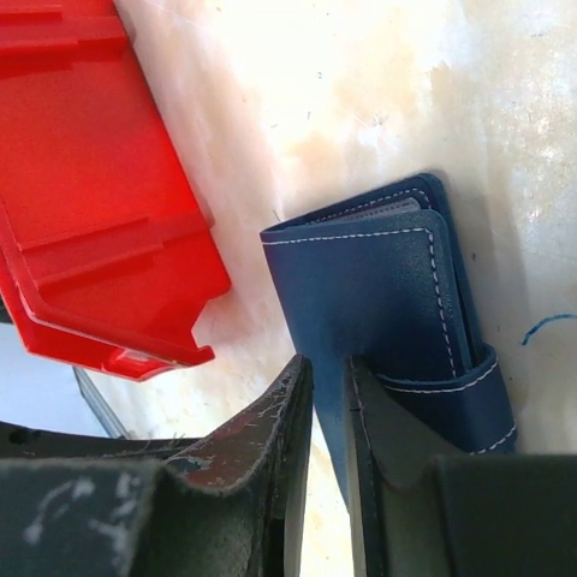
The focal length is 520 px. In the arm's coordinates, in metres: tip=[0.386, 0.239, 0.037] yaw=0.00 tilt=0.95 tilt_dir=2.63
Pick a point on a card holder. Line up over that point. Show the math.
Card holder: at (366, 261)
Going straight down, the gripper lands at: (335, 360)
Gap right in the picture ~ 0.012 m
Gap up in the picture ~ 0.035 m
Picture right, in the arm's axes = (cos(yaw), sin(yaw)) = (cos(0.00), sin(0.00)) = (1.000, 0.000)
Picture up, in the arm's axes = (-sin(yaw), cos(yaw)) = (0.000, 1.000)
Move = gap right * picture right + gap up * picture up = 0.012 * (1.000, 0.000) + 0.035 * (0.000, 1.000) = (0.012, 0.035) m
New position = tip + move = (0.386, 0.239) + (0.012, 0.035) = (0.398, 0.274) m
Distance to move = sqrt(0.012**2 + 0.035**2) = 0.037 m
Lined up before the move (within 0.02 m)? 0.037 >= 0.02, so no
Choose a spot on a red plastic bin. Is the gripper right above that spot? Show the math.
Red plastic bin: at (89, 225)
Going straight down, the gripper lands at: (335, 360)
Gap right in the picture ~ -0.110 m
Gap up in the picture ~ 0.018 m
Picture right, in the arm's axes = (cos(yaw), sin(yaw)) = (cos(0.00), sin(0.00)) = (1.000, 0.000)
Picture up, in the arm's axes = (-sin(yaw), cos(yaw)) = (0.000, 1.000)
Move = gap right * picture right + gap up * picture up = -0.110 * (1.000, 0.000) + 0.018 * (0.000, 1.000) = (-0.110, 0.018) m
New position = tip + move = (0.386, 0.239) + (-0.110, 0.018) = (0.276, 0.257) m
Distance to move = sqrt((-0.110)**2 + 0.018**2) = 0.111 m
Lined up (within 0.02 m)? 0.111 >= 0.02, so no
